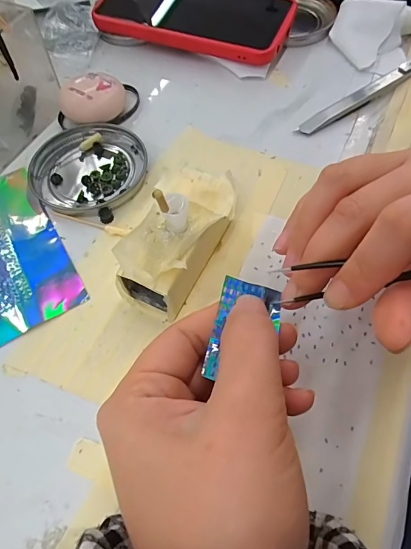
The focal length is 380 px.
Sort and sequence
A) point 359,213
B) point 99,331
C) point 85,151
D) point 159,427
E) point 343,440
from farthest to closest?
point 85,151 → point 99,331 → point 343,440 → point 359,213 → point 159,427

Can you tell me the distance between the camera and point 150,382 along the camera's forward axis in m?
0.139

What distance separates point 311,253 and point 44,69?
26.9 centimetres

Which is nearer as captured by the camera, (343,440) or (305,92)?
(343,440)

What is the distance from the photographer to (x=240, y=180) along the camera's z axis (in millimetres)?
262

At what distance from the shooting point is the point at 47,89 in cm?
29.9

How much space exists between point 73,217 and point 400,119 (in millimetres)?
241

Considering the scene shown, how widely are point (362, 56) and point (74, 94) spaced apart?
0.758ft

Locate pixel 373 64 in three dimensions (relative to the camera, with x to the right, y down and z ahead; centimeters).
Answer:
(13.6, -17.0, 31.0)

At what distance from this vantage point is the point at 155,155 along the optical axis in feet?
0.901

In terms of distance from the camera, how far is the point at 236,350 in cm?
12.7

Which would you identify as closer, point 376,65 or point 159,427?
point 159,427

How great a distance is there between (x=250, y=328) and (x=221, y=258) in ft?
0.334

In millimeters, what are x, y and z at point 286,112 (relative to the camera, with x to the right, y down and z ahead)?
(62, -125, 295)

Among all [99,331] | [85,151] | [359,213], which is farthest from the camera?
[85,151]

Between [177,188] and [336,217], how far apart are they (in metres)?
0.096

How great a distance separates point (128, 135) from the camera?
0.278 m

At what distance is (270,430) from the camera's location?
0.111 meters

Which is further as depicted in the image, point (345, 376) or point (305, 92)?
point (305, 92)

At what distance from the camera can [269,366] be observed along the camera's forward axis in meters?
0.123

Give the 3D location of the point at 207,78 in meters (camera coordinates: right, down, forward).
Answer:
(0.001, -0.162, 0.317)

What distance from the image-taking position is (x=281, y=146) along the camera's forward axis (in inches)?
10.78

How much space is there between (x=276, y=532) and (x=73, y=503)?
0.113m
